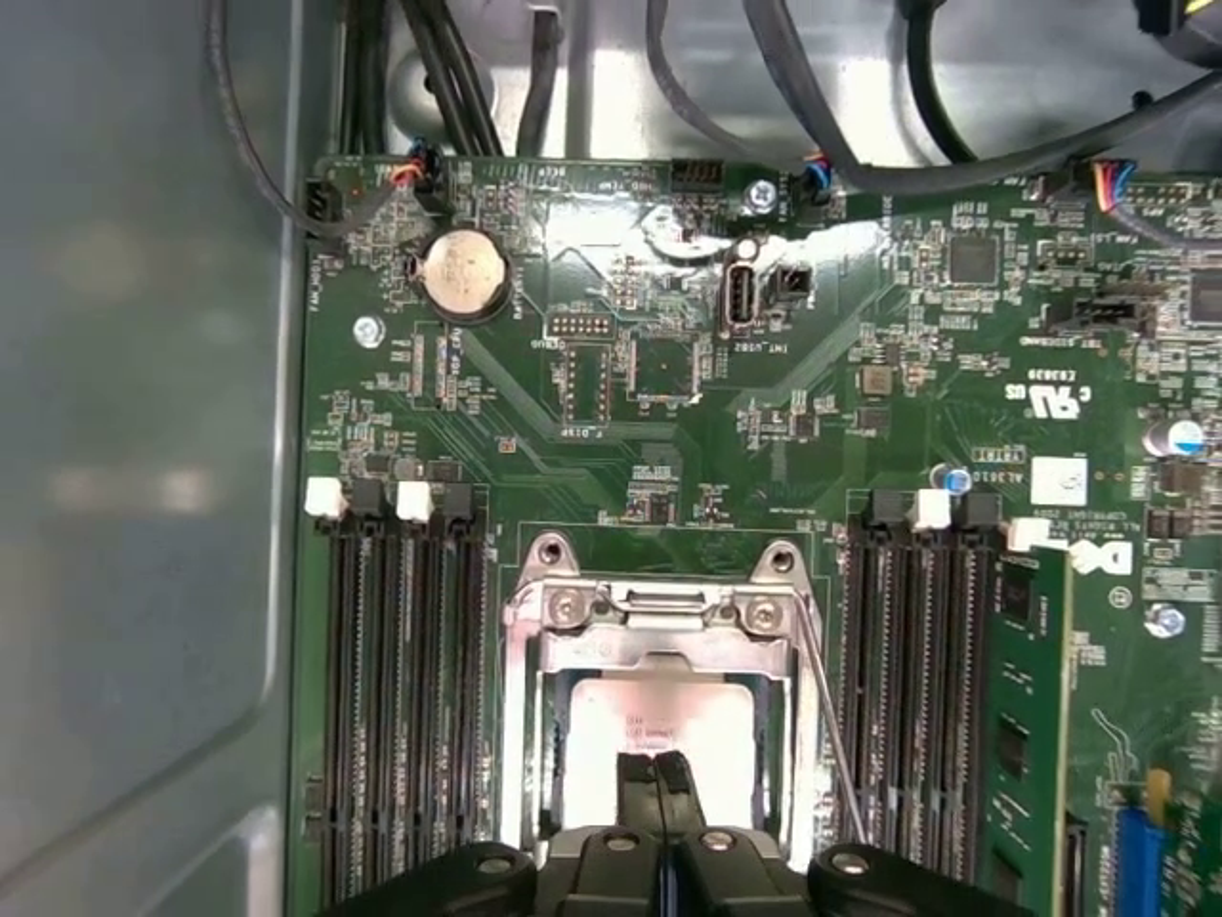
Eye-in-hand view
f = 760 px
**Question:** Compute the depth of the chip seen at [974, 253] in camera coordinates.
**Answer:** The camera is 18.1 cm from the chip seen at [974, 253].

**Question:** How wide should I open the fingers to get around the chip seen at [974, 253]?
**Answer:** 1.1 cm

